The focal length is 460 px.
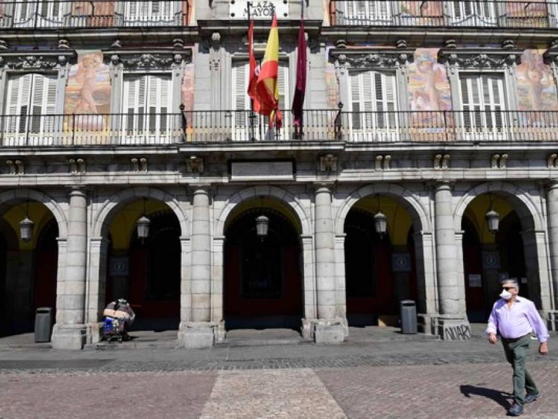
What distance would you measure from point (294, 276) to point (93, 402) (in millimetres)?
10611

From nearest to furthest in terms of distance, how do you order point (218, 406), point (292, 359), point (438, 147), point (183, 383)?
point (218, 406)
point (183, 383)
point (292, 359)
point (438, 147)

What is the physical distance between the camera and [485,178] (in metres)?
13.9

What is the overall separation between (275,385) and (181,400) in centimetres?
165

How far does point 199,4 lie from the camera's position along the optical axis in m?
14.8

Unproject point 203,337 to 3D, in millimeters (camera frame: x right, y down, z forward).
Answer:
(-2078, 3525, 12676)

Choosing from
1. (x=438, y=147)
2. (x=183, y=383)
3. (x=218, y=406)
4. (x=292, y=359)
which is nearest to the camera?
(x=218, y=406)

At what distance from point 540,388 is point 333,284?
6.65 m

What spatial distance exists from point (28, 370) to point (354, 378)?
6724 millimetres

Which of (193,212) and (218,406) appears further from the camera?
(193,212)

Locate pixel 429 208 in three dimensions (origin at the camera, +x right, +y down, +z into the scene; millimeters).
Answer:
(4618, -19, 14029)

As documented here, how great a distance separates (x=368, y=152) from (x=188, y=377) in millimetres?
8184

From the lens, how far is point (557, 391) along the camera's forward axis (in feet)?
23.0

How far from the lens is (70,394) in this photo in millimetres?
7507

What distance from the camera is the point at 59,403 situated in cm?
696

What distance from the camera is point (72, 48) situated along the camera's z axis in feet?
48.4

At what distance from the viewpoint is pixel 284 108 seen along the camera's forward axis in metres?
14.4

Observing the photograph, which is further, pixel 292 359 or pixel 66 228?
pixel 66 228

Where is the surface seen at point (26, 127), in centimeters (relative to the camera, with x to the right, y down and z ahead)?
(-782, -254, 1427)

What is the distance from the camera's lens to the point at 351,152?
13589 mm

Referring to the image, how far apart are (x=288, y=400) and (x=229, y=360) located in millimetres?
3838

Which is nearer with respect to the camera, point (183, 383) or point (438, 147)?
point (183, 383)

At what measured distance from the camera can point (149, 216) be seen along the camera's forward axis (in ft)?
55.1
